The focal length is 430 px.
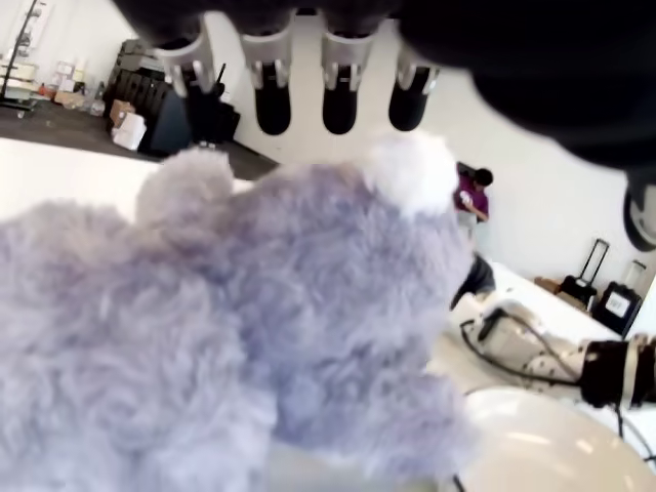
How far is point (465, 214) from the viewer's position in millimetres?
3892

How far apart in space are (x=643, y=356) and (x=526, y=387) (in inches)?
4.27

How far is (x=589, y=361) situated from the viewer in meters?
0.263

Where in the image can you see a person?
(474,192)

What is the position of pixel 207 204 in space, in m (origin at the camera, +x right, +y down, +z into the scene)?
(-0.044, -0.016, 0.155)

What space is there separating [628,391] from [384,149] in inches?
9.89

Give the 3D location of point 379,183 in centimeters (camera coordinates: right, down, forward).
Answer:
(1.8, -2.2, 14.3)

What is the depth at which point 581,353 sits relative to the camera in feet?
0.909

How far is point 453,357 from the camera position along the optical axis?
344 millimetres

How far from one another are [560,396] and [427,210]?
0.776 feet

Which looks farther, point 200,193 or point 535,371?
point 535,371

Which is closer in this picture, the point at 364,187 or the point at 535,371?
the point at 364,187

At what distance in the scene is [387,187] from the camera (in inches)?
5.59

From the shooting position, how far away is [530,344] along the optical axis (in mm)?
310

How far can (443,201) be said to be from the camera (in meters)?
0.147

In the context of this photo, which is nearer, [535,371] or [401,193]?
[401,193]

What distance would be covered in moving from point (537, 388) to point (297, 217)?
0.268 m

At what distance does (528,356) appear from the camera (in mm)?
309
